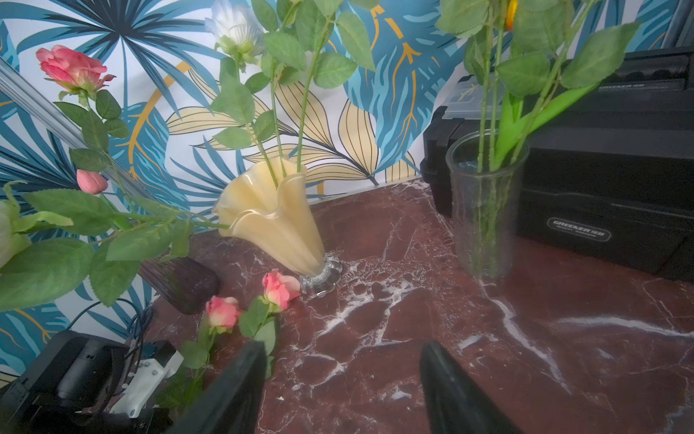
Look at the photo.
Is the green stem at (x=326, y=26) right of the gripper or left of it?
left

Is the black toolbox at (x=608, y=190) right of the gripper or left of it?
right

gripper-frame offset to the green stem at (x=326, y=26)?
left by 1.6 cm, up by 13.2 cm and forward by 21.3 cm

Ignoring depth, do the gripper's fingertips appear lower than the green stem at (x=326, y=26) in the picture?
yes

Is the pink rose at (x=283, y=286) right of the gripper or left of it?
left

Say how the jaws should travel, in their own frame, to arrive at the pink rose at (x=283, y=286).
left by 10.9 cm, down by 22.6 cm and forward by 28.3 cm

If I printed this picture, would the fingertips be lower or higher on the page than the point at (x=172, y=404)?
higher

